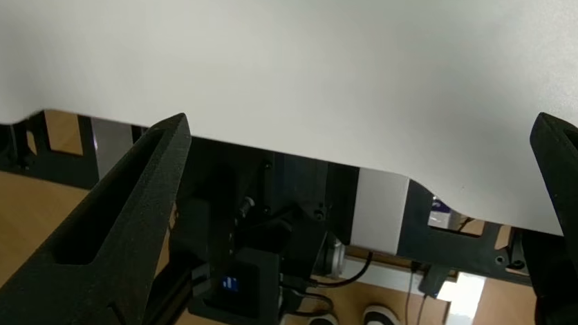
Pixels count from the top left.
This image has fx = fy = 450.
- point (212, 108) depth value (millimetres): 355
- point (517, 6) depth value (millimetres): 255
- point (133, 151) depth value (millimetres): 102
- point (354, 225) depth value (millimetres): 474
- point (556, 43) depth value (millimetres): 256
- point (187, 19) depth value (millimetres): 327
